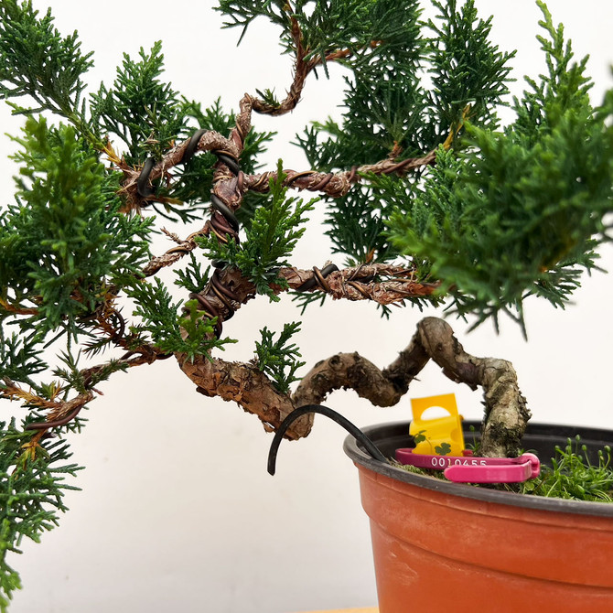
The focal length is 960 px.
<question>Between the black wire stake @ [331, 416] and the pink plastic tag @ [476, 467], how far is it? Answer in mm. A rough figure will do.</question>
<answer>63</answer>
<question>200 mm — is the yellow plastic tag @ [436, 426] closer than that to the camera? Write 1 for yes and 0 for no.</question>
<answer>0</answer>
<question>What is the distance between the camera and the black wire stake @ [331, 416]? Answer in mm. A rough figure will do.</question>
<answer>368</answer>
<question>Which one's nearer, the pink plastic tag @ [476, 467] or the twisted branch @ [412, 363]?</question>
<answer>pink plastic tag</answer>
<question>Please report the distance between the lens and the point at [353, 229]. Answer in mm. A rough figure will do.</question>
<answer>405</answer>
